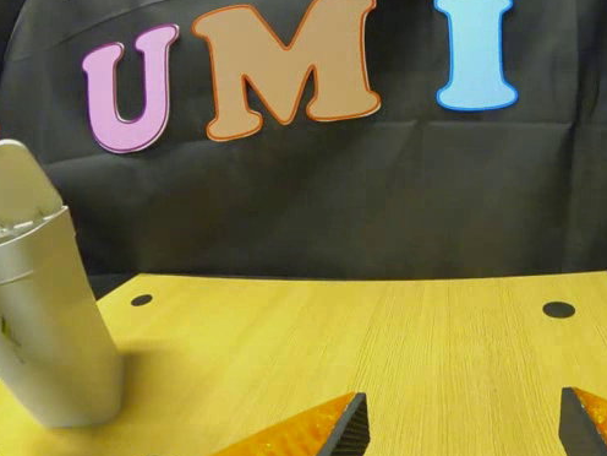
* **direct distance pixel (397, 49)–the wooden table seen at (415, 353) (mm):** 613
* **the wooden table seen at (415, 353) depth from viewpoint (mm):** 529
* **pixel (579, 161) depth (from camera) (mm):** 653
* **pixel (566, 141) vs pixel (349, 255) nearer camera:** pixel (566, 141)
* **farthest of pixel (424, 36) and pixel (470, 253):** pixel (470, 253)
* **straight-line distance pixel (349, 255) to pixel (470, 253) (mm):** 256
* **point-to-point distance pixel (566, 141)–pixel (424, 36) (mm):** 368
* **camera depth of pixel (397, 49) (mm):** 694
